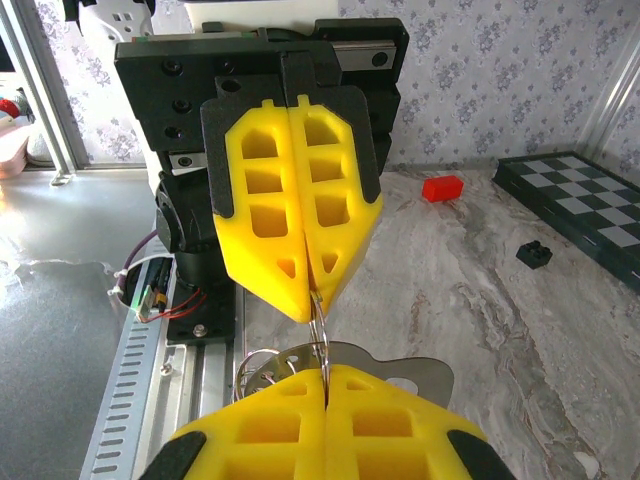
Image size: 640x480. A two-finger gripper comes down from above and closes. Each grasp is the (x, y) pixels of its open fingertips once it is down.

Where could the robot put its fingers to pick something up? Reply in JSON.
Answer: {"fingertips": [[512, 242], [552, 275]]}

